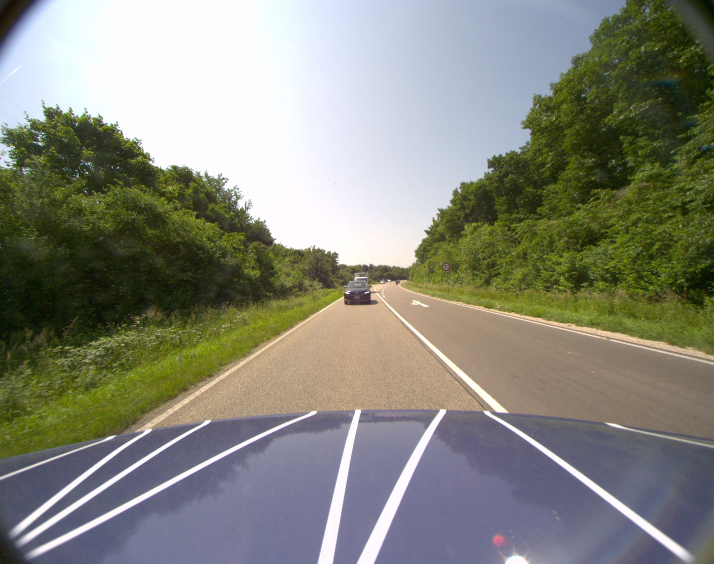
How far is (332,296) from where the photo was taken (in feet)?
85.9

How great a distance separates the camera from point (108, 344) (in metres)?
5.91

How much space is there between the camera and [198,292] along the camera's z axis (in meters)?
12.0

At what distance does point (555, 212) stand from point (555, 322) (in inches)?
903

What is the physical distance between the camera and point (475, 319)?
1005 cm

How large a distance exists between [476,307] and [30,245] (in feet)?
54.5

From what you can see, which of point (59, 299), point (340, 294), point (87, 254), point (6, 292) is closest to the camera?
point (6, 292)

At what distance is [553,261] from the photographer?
1421 centimetres

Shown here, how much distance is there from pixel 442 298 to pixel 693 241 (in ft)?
42.6

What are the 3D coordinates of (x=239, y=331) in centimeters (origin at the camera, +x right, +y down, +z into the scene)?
(-415, 164, 875)

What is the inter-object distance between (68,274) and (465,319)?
12704 mm

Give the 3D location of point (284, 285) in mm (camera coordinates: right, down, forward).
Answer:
(-6879, 86, 23524)

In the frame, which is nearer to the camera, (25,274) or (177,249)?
(25,274)

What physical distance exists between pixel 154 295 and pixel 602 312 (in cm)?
1624

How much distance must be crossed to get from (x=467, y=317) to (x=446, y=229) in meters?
40.5

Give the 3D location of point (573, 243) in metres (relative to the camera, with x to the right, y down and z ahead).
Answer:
(12.73, -2.43, 14.86)

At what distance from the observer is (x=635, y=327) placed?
7.02 m

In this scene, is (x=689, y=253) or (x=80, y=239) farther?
(x=689, y=253)

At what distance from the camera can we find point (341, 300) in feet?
75.5

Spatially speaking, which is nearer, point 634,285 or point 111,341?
point 111,341

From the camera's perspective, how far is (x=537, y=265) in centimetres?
1536

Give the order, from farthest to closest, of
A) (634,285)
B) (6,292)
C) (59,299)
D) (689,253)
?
(634,285) > (689,253) > (59,299) > (6,292)

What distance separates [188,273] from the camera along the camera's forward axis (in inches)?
478
